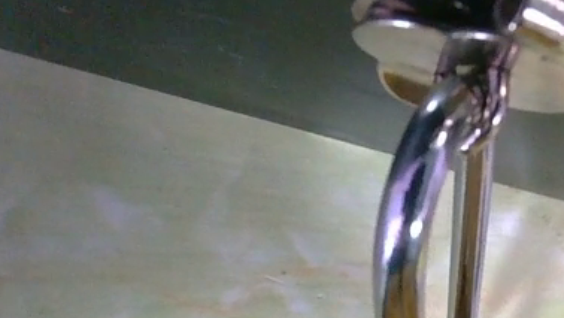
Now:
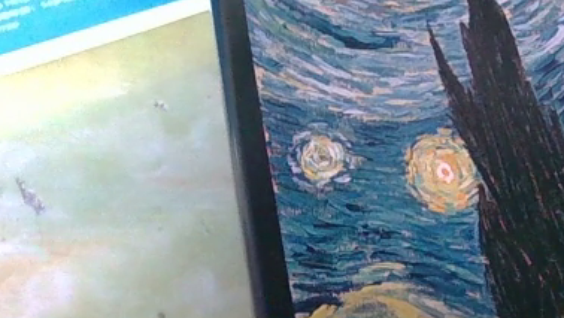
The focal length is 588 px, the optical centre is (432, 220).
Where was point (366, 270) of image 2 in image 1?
out of view
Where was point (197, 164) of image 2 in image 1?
out of view
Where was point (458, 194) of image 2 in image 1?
out of view
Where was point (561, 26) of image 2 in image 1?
out of view
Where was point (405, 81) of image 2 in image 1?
out of view
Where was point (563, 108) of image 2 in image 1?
out of view
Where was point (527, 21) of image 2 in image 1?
out of view
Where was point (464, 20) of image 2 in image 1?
out of view
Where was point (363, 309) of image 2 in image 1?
out of view
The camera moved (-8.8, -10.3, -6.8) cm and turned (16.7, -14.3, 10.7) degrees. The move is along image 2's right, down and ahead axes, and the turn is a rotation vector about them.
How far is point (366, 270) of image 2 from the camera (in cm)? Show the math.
In image 1: out of view, so can't triangulate
Depth ≈ 9.2 cm
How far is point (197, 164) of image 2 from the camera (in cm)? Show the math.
In image 1: out of view, so can't triangulate
Depth ≈ 18.0 cm
